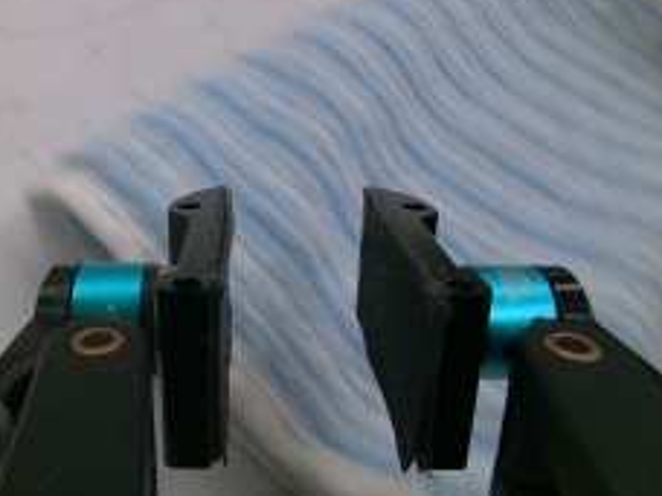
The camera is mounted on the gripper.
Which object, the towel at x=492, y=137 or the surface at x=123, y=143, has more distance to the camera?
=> the towel at x=492, y=137
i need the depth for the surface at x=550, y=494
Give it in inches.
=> 2.9 in
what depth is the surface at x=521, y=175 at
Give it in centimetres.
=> 20.9 cm
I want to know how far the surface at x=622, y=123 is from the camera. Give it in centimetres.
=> 24.1 cm
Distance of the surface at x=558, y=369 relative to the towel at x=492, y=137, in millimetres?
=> 155 mm
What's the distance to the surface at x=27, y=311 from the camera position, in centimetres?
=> 12.8 cm
